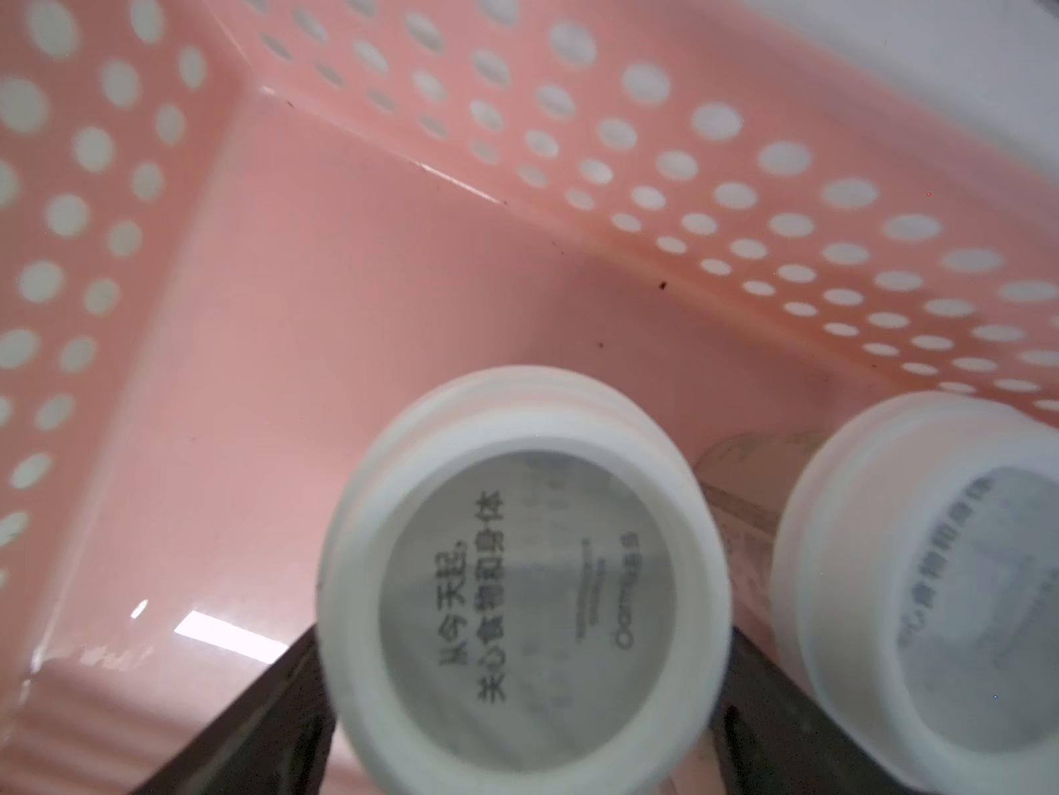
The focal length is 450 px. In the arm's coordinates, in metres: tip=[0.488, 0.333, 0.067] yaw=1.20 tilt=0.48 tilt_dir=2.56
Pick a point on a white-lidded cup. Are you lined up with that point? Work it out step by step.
White-lidded cup: at (958, 567)
Going straight down, the gripper lands at: (494, 559)
Gap right in the image ≈ 0.083 m
Gap up in the image ≈ 0.021 m
Image right, in the arm's axes = (cos(yaw), sin(yaw)) = (cos(1.20), sin(1.20)) = (0.362, 0.932)
Image up, in the arm's axes = (-sin(yaw), cos(yaw)) = (-0.932, 0.362)
Move = gap right · image right + gap up · image up = 0.083 · (0.362, 0.932) + 0.021 · (-0.932, 0.362) = (0.010, 0.085) m
Goal = tip + move = (0.488, 0.333) + (0.010, 0.085) = (0.498, 0.418) m
Length of the move = √(0.010² + 0.085²) = 0.086 m
Lined up (within 0.02 m)? 0.086 ≥ 0.02, so no
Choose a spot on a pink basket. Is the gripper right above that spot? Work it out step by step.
Pink basket: at (226, 216)
Going straight down, the gripper lands at: (494, 559)
Gap right in the image ≈ -0.084 m
Gap up in the image ≈ 0.102 m
Image right, in the arm's axes = (cos(yaw), sin(yaw)) = (cos(1.20), sin(1.20)) = (0.362, 0.932)
Image up, in the arm's axes = (-sin(yaw), cos(yaw)) = (-0.932, 0.362)
Move = gap right · image right + gap up · image up = -0.084 · (0.362, 0.932) + 0.102 · (-0.932, 0.362) = (-0.125, -0.041) m
Goal = tip + move = (0.488, 0.333) + (-0.125, -0.041) = (0.363, 0.292) m
Length of the move = √((-0.125)² + (-0.041)²) = 0.132 m
Lined up (within 0.02 m)? 0.132 ≥ 0.02, so no
